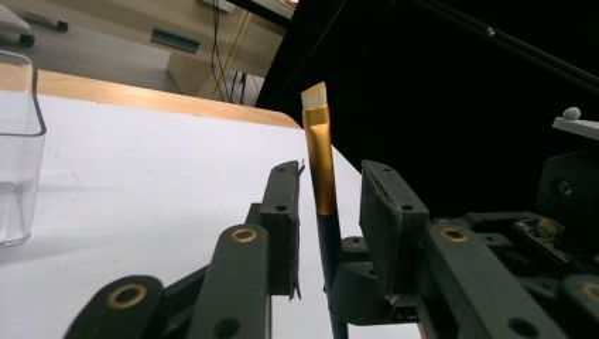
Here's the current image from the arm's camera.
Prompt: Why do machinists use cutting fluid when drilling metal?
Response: It cools and lubricates the drill bit so that it cuts better and lasts longer.

Prompt: What's the range from the camera to pixel 235,17?
Response: 144.2 centimetres.

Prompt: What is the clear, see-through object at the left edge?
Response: A clear container, like a cup

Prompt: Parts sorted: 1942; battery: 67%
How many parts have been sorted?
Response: 1942 parts have been sorted.

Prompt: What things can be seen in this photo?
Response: A black gripper, a brush, a clear container, a white tabletop with a wooden edge, a dark backdrop and some cables are in view.

Prompt: Give the 3D distance separating the paintbrush @ 322,161 and pixel 286,99.
Response: 144.1 centimetres.

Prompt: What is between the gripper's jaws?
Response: A paintbrush

